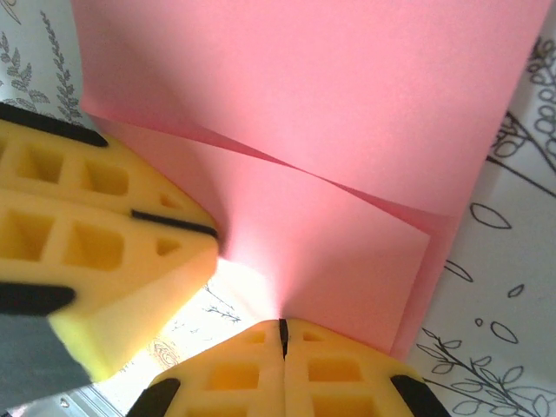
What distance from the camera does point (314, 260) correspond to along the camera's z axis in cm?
7.6

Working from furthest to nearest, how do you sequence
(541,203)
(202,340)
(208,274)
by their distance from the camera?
(202,340), (208,274), (541,203)

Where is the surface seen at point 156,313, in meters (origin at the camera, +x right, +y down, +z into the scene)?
(-0.028, 0.024, 0.077)

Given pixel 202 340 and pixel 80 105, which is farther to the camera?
pixel 202 340

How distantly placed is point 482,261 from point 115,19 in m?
0.091

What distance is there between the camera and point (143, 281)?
0.067 metres

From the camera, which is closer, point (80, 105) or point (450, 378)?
point (450, 378)

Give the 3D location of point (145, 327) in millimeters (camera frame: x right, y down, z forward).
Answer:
(-31, 27, 76)

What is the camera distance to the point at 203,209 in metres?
0.088

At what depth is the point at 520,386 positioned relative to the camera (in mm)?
64

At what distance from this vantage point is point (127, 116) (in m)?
0.089

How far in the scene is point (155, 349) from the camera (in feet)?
0.495

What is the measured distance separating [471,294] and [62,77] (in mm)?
119

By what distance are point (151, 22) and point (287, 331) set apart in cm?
7.6

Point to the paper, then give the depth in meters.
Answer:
[347,130], 0.060 meters

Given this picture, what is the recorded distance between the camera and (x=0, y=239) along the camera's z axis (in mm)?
59

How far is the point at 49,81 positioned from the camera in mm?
103

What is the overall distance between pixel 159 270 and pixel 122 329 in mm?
14
